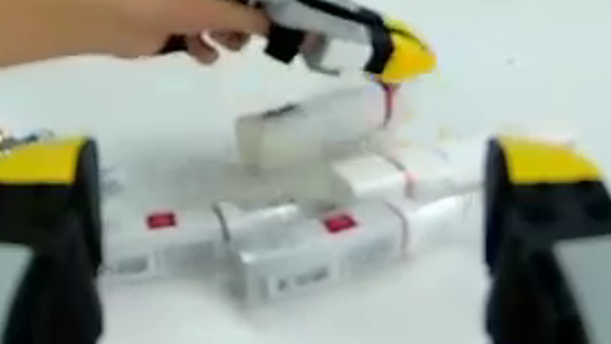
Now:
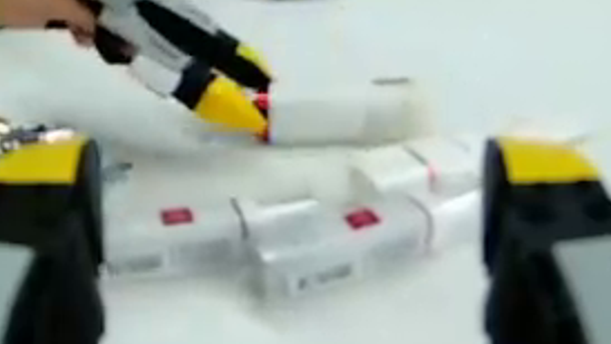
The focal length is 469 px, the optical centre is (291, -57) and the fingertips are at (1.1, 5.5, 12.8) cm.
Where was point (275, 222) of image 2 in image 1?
[256, 226]
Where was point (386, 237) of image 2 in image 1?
[363, 241]
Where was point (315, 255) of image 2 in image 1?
[294, 258]
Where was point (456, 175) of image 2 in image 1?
[433, 181]
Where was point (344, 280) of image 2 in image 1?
[321, 282]
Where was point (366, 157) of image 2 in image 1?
[345, 163]
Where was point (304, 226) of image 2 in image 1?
[284, 230]
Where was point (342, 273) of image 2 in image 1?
[319, 276]
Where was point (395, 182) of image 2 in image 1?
[373, 187]
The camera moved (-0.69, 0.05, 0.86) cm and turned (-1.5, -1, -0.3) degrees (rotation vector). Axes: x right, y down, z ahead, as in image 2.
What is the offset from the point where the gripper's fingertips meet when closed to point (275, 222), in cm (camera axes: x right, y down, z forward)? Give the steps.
In image 1: (256, 226)
Lens distortion: too large to triangulate
Depth by eye ≈ 19.1 cm
Right of the camera ≈ -0.8 cm
Down from the camera ≈ 13.0 cm
From the fingertips = (right, down, depth) − fingertips = (-0.8, 13.0, 19.1) − (1.1, 5.5, 12.8) = (-1.9, 7.5, 6.3) cm
Between the fingers? no
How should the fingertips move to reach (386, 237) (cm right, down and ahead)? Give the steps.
In image 1: (363, 241)
Lens distortion: too large to triangulate
Depth by eye ≈ 17.6 cm
Right of the camera ≈ 4.2 cm
Down from the camera ≈ 13.1 cm
From the fingertips = (right, down, depth) − fingertips = (4.2, 13.1, 17.6) − (1.1, 5.5, 12.8) = (3.1, 7.6, 4.8) cm
Between the fingers? no
